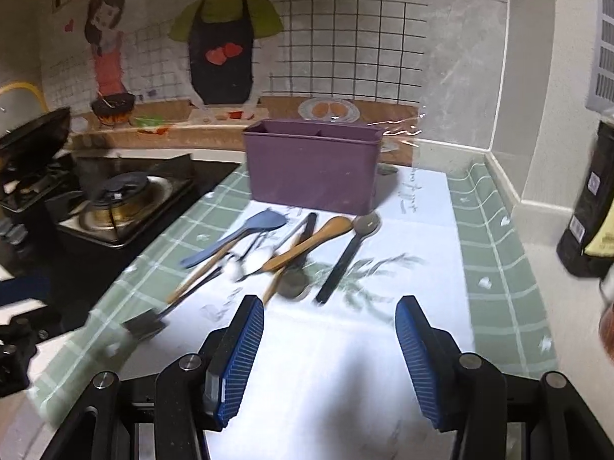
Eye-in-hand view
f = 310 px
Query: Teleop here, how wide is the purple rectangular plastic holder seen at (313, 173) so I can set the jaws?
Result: 182 mm
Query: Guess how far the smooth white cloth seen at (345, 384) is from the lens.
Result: 222 mm
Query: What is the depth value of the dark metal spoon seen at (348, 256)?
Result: 355 mm
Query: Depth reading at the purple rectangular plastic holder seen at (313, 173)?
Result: 407 mm
